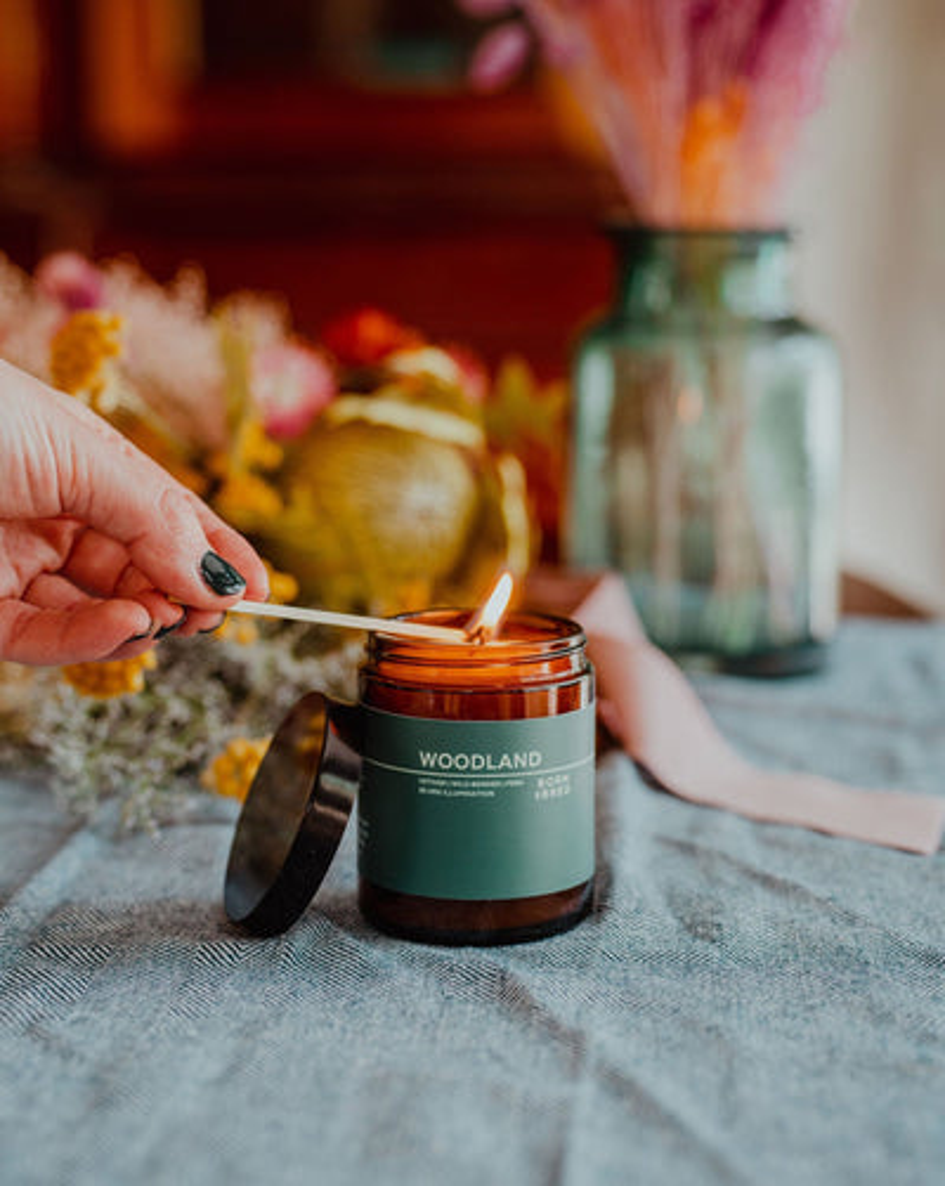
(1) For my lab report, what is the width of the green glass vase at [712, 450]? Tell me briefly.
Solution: Around 120 millimeters across.
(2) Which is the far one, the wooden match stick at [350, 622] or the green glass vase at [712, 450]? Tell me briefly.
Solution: The green glass vase is further away.
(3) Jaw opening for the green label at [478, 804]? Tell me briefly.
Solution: Around 66 millimeters, I'd say.
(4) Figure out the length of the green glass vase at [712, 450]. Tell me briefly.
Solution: Approximately 195 millimeters.
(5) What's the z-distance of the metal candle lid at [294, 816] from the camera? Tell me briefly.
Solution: It's roughly 638 millimeters from the lens.
